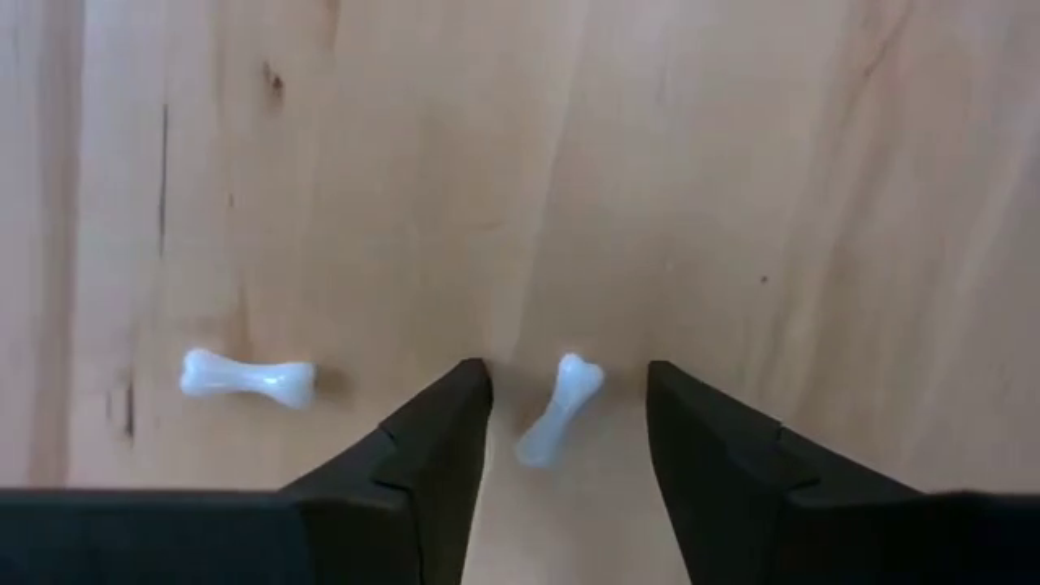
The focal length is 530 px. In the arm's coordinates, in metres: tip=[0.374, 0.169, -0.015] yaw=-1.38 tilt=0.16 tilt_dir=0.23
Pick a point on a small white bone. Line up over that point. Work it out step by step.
Small white bone: at (558, 405)
Going straight down, the gripper lands at: (571, 388)
Error right in the picture ≈ -0.004 m
Error up in the picture ≈ 0.002 m
Picture right, in the arm's axes = (cos(yaw), sin(yaw)) = (cos(-1.38), sin(-1.38)) = (0.190, -0.982)
Picture up, in the arm's axes = (-sin(yaw), cos(yaw)) = (0.982, 0.190)
Move = error right · picture right + error up · picture up = -0.004 · (0.190, -0.982) + 0.002 · (0.982, 0.190) = (0.001, 0.004) m
New position = tip + move = (0.374, 0.169) + (0.001, 0.004) = (0.375, 0.173) m
Distance to move = √(0.001² + 0.004²) = 0.004 m
Lined up already (within 0.02 m)? 0.004 < 0.02, so yes
